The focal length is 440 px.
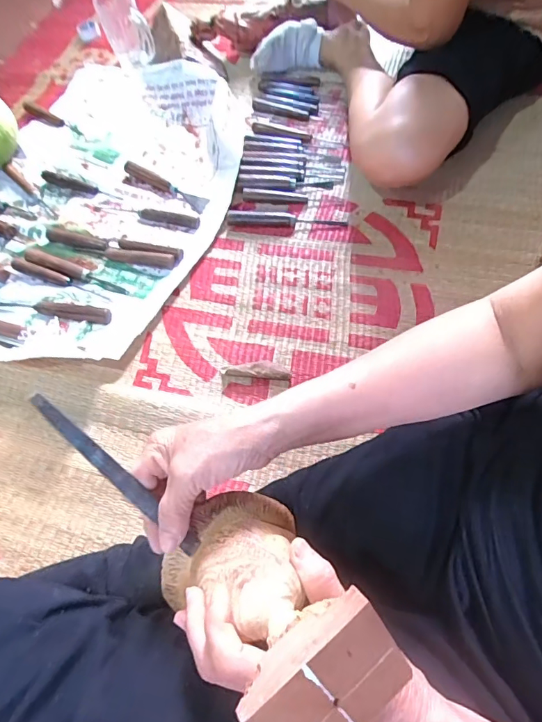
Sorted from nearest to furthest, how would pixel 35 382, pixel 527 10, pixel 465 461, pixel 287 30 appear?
pixel 465 461 → pixel 35 382 → pixel 527 10 → pixel 287 30

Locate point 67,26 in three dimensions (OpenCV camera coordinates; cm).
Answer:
(-43.3, -71.3, 96.0)

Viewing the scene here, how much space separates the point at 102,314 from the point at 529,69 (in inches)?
31.43

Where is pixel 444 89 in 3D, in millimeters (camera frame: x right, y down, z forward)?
(236, -368, 610)

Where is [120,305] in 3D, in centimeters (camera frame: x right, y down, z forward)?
(-21.9, -8.1, 64.9)

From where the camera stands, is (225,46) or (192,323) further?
(225,46)

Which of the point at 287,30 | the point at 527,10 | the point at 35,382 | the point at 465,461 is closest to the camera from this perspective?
the point at 465,461

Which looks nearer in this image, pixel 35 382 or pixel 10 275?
pixel 35 382

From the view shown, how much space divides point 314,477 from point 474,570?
145 millimetres

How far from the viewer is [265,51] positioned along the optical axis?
0.797 meters

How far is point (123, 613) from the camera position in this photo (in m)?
0.339

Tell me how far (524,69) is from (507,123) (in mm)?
83

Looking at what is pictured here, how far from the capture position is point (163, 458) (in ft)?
1.054

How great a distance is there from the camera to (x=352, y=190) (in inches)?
28.41

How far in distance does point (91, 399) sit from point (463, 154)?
0.678 m

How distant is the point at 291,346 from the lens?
1.988 ft

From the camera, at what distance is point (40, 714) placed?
0.298 m

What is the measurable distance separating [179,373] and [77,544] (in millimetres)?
238

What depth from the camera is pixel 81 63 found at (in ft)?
2.967

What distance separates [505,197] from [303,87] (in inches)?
16.43

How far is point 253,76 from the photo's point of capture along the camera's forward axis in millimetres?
844

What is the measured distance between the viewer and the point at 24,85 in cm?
90.6
